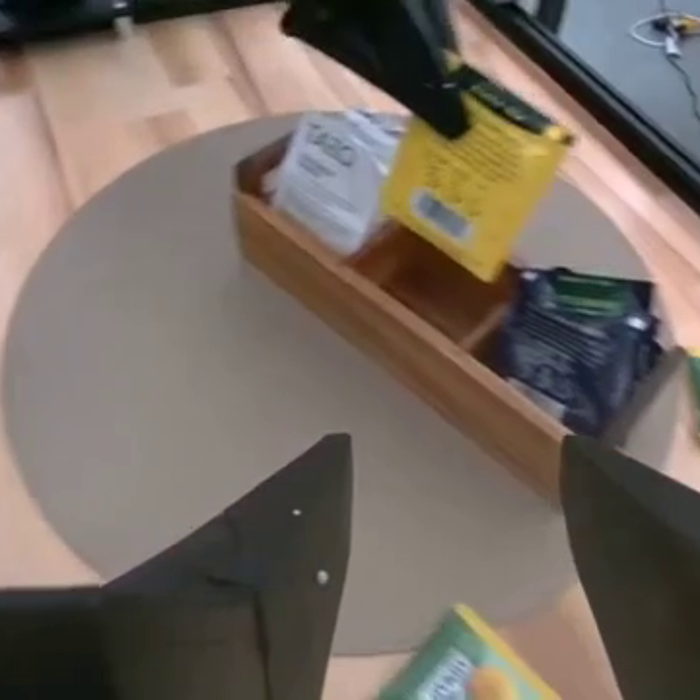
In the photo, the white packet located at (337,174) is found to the left of the gripper.
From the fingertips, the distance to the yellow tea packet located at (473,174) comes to 0.181 m.
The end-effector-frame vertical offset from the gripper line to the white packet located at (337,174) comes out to 0.028 m up.
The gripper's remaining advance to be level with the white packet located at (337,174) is 0.249 m.
